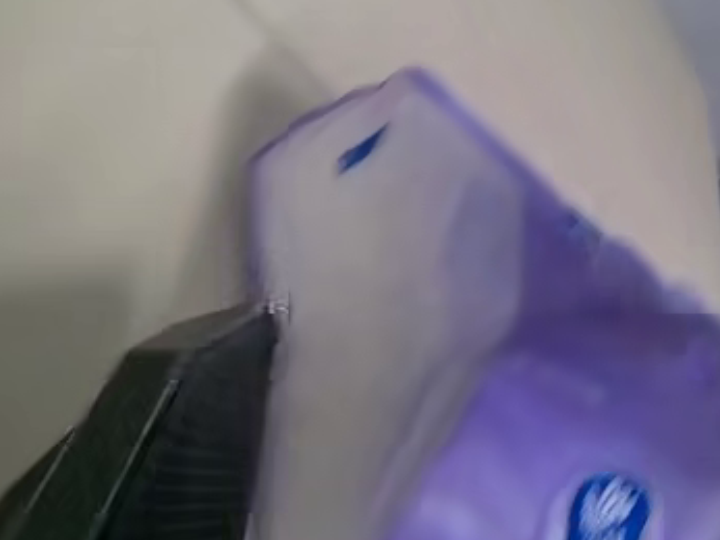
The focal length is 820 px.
Where along the depth axis is point x=223, y=250, counting from the camera? Answer: 0.147 m
how far between point x=243, y=468 and point x=501, y=177 Answer: 0.058 m
Which is more close to camera, point x=227, y=217 or point x=501, y=177? Answer: Point x=501, y=177
how far point x=227, y=217 from point x=206, y=534 Answer: 0.083 m
Is the camera more than 0.036 m away from point x=206, y=534? Yes or no? Answer: Yes
Verify: point x=492, y=509 has smaller depth from the camera than point x=204, y=385. Yes or no? Answer: No
How far is point x=243, y=468 from where the picture was taken? Answer: 0.086 m
